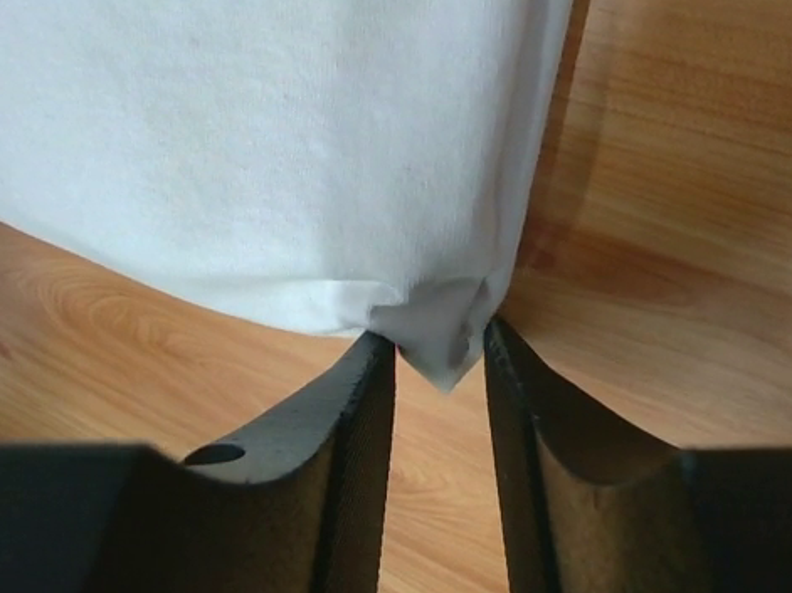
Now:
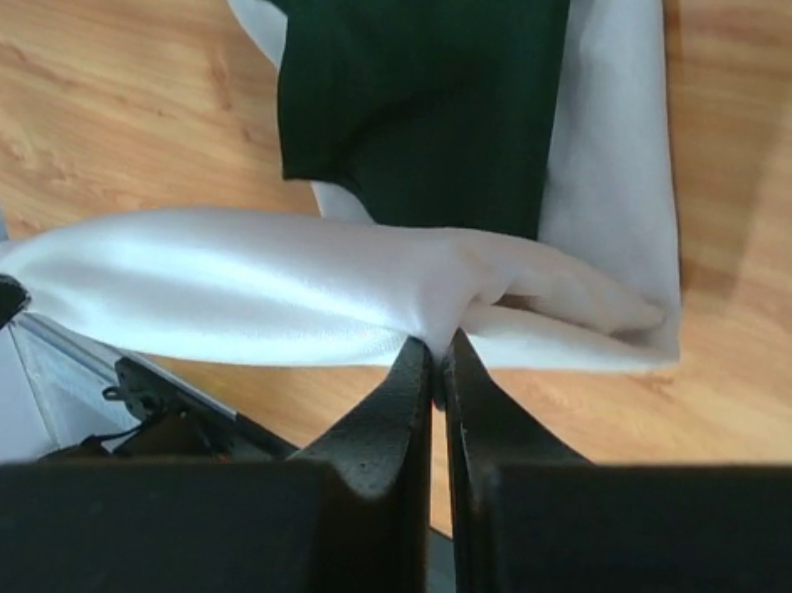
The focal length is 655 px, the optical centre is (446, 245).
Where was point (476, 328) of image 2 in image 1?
moved
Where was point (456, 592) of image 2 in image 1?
on the gripper
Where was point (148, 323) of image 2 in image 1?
out of view
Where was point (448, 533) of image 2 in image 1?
on the gripper
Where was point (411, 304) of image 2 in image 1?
moved
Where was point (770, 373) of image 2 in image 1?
hidden
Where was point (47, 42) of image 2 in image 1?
out of view
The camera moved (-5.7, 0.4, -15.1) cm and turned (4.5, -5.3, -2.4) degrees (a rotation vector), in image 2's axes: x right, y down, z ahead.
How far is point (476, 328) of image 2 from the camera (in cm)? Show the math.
In image 1: it moved, so can't triangulate
Estimated depth ≈ 15.5 cm
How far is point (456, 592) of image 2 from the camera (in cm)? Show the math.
In image 1: it moves with the camera, so can't triangulate
Estimated depth ≈ 6.2 cm
